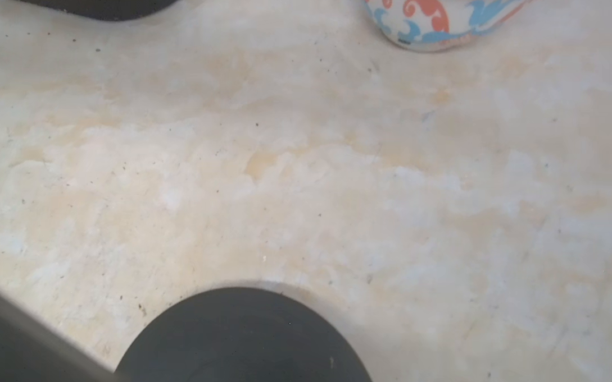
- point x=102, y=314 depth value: 6.2 inches
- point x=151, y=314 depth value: 6.3 inches
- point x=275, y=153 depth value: 8.5 inches
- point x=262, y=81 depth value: 9.6 inches
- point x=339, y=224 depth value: 7.7 inches
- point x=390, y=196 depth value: 8.1 inches
